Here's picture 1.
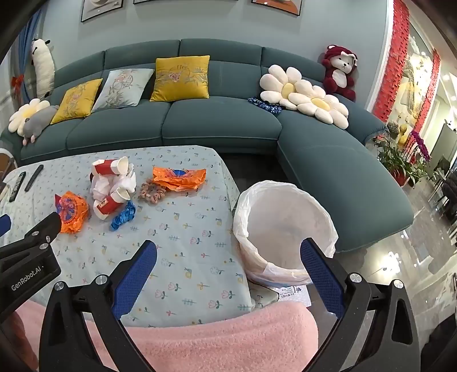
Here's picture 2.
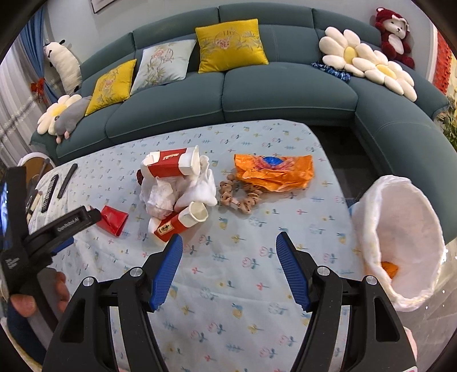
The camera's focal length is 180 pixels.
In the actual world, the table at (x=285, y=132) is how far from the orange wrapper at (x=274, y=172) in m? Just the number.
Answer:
0.158
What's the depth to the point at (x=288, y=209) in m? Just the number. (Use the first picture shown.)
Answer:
0.501
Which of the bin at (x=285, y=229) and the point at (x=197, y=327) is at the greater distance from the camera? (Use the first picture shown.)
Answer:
bin at (x=285, y=229)
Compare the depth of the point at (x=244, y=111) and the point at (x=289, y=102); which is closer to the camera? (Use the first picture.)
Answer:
point at (x=244, y=111)
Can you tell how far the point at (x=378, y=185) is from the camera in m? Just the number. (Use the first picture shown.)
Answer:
0.652
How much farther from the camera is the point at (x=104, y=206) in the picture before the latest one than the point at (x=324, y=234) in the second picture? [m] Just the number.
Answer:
0.073
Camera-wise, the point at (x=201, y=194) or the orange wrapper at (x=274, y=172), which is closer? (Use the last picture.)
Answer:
point at (x=201, y=194)
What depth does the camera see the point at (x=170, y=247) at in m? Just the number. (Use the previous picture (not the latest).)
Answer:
0.335
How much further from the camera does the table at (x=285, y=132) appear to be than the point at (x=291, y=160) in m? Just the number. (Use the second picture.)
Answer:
0.072
